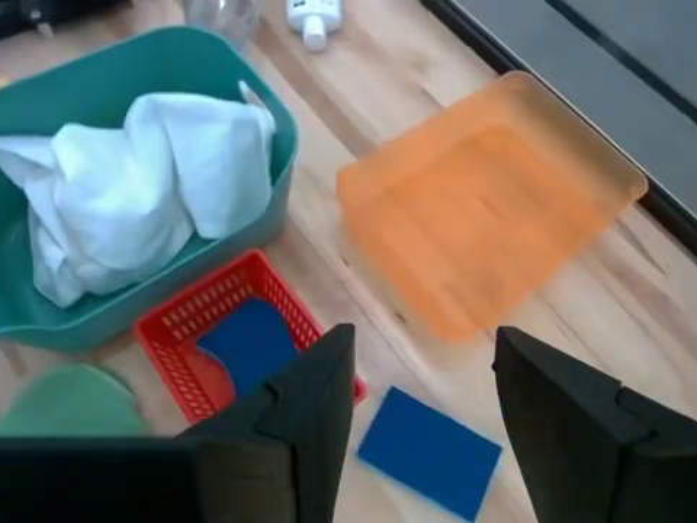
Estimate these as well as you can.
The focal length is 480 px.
Vertical direction in the photo, the red basket at (180,323) to the blue sponge at (429,439): down.
Which way the red basket at (180,323) moves to reach the blue sponge at (429,439), left or right in the image: right.
